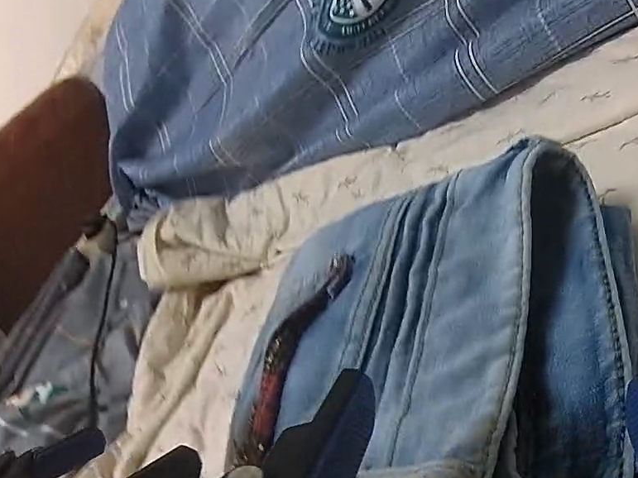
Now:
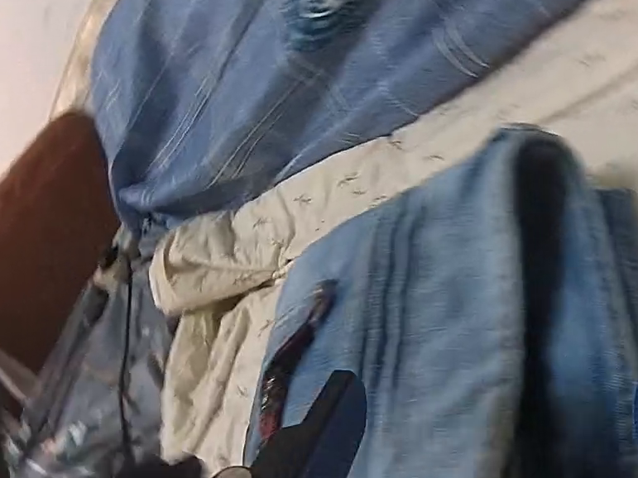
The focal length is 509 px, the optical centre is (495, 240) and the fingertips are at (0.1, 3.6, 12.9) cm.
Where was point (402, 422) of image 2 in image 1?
[414, 381]
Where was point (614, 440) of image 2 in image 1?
[603, 410]
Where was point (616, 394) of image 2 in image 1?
[608, 370]
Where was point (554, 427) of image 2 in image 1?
[549, 398]
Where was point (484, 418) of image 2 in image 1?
[491, 381]
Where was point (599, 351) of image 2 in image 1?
[595, 336]
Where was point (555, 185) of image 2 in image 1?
[566, 192]
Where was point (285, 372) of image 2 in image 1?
[293, 335]
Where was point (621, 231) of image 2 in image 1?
[618, 239]
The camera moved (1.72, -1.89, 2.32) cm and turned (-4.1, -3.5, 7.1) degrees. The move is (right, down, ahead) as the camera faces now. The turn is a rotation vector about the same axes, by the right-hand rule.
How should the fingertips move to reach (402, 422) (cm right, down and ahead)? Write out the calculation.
Same point in image 1: (414, 381)
Lens distortion: small
Without the rotation = (414, 381) rotated by (4.1, 3.5, -7.1) degrees = (462, 349)
Shift in y = 349 - 422 = -73 px
Pixels from centre = 349 - 240 = 109 px
Depth = (focal length × move down - pixels from centre × move ahead) / shift = (509 × (-1.89) - 109 × 2.32) / (-73) = (-962.01 - 252.88) / (-73) = -1214.89 / (-73) = 16.6 cm
Right of the camera ≈ -3.2 cm
Down from the camera ≈ 6.3 cm
Offset = (right, down, depth) - fingertips = (-3.2, 6.3, 16.6) - (0.1, 3.6, 12.9) = (-3.3, 2.7, 3.7) cm
Would the fingertips close on that exact spot? no
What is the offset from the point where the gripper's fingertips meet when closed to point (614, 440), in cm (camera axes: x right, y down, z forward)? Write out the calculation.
Same point in image 1: (603, 410)
Lens distortion: significant, but it mostly cancels in the depth
Without the rotation = (603, 410) rotated by (4.1, 3.5, -7.1) degrees = (651, 356)
Shift in y = 356 - 440 = -84 px
Pixels from centre = 356 - 240 = 116 px
Depth = (focal length × move down - pixels from centre × move ahead) / shift = (509 × (-1.89) - 116 × 2.32) / (-84) = (-962.01 - 269.12) / (-84) = -1231.13 / (-84) = 14.7 cm
Right of the camera ≈ 3.7 cm
Down from the camera ≈ 6.2 cm
Offset = (right, down, depth) - fingertips = (3.7, 6.2, 14.7) - (0.1, 3.6, 12.9) = (3.6, 2.6, 1.8) cm
Would the fingertips close on that exact spot? no
